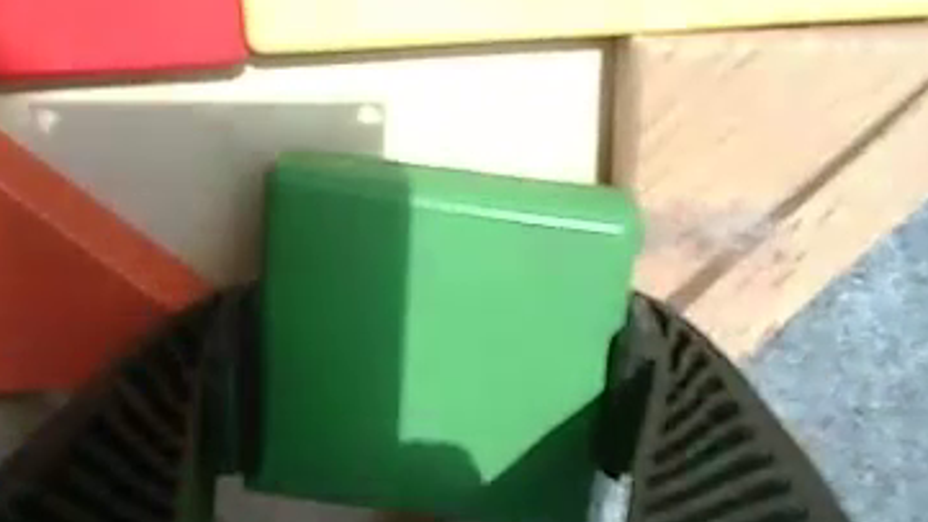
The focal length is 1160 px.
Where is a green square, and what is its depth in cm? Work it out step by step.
Location: (440, 304)
Opposite edges: (264, 320), (606, 363)
Span in the image = √((606 − 264)² + (363 − 320)²) = 345 px
Physical span ≈ 3.3 cm
Depth = focal length × physical span / span in the image = 1160 × 3.3 / 345 = 11.1 cm
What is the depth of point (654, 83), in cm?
11.5
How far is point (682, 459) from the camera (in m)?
0.097
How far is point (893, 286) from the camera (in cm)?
13.2
